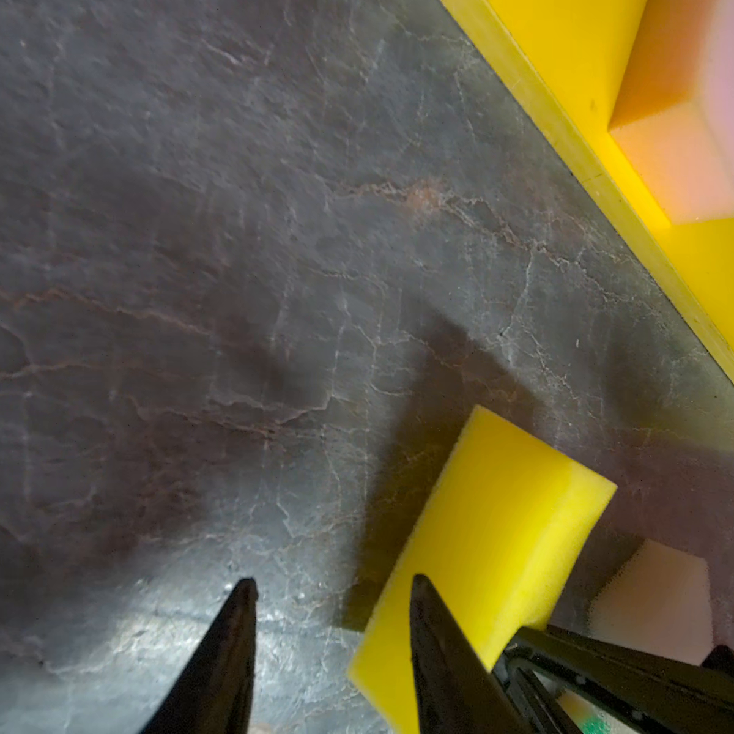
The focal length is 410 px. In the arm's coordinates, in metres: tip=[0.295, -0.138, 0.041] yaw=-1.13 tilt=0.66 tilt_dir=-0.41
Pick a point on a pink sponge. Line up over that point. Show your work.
Pink sponge: pixel (710, 57)
Where the gripper would land: (272, 541)
Offset right in the picture ≈ 0.159 m
Offset up in the picture ≈ 0.156 m
Picture right, in the arm's axes = (cos(yaw), sin(yaw)) = (cos(-1.13), sin(-1.13)) = (0.427, -0.904)
Picture up, in the arm's axes = (-sin(yaw), cos(yaw)) = (0.904, 0.427)
Move = offset right * picture right + offset up * picture up = 0.159 * (0.427, -0.904) + 0.156 * (0.904, 0.427) = (0.209, -0.077) m
New position = tip + move = (0.295, -0.138) + (0.209, -0.077) = (0.504, -0.215) m
Length of the move = sqrt(0.209^2 + (-0.077)^2) = 0.223 m
Lined up before the move (within 0.02 m)? 0.223 >= 0.02, so no
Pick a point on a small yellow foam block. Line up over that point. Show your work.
Small yellow foam block: pixel (514, 508)
Where the gripper would land: (272, 541)
Offset right in the picture ≈ 0.068 m
Offset up in the picture ≈ 0.006 m
Picture right, in the arm's axes = (cos(yaw), sin(yaw)) = (cos(-1.13), sin(-1.13)) = (0.427, -0.904)
Picture up, in the arm's axes = (-sin(yaw), cos(yaw)) = (0.904, 0.427)
Move = offset right * picture right + offset up * picture up = 0.068 * (0.427, -0.904) + 0.006 * (0.904, 0.427) = (0.034, -0.059) m
New position = tip + move = (0.295, -0.138) + (0.034, -0.059) = (0.329, -0.197) m
Length of the move = sqrt(0.034^2 + (-0.059)^2) = 0.068 m
Lined up before the move (within 0.02 m)? 0.068 >= 0.02, so no
